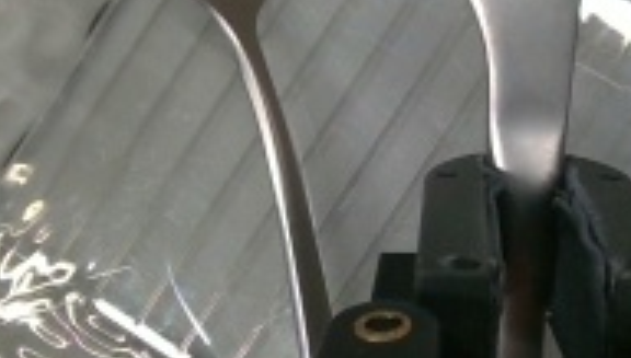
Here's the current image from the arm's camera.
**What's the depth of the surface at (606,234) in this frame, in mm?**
About 75 mm.

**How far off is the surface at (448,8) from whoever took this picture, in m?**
About 0.136 m.

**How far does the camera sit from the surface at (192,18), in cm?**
About 14.7 cm.

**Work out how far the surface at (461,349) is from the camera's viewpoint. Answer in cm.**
About 7.2 cm.

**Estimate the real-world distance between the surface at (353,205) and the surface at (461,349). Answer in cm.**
About 7.1 cm.

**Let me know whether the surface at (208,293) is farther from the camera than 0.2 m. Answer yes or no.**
No.

